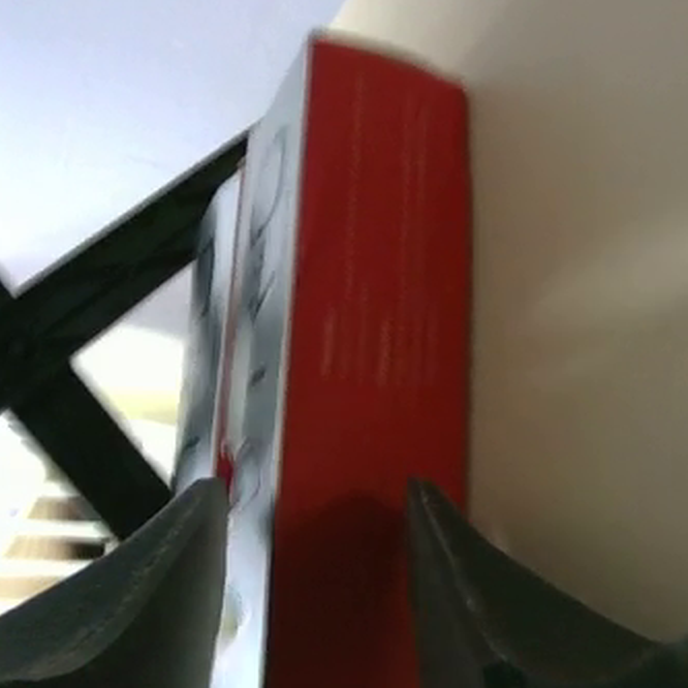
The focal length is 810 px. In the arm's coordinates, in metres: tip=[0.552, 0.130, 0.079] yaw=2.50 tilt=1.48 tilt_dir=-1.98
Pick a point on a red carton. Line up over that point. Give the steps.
Red carton: pixel (372, 306)
Going straight down, the gripper lands at: (313, 498)
Gap right in the picture: about 0.008 m
Gap up in the picture: about 0.038 m
Picture right, in the arm's axes = (cos(yaw), sin(yaw)) = (cos(2.50), sin(2.50)) = (-0.801, 0.598)
Picture up, in the arm's axes = (-sin(yaw), cos(yaw)) = (-0.598, -0.801)
Move = gap right * picture right + gap up * picture up = 0.008 * (-0.801, 0.598) + 0.038 * (-0.598, -0.801) = (-0.029, -0.026) m
New position = tip + move = (0.552, 0.130) + (-0.029, -0.026) = (0.523, 0.104) m
Length of the move = sqrt((-0.029)^2 + (-0.026)^2) = 0.039 m
Already lined up (within 0.02 m)? 0.039 >= 0.02, so no
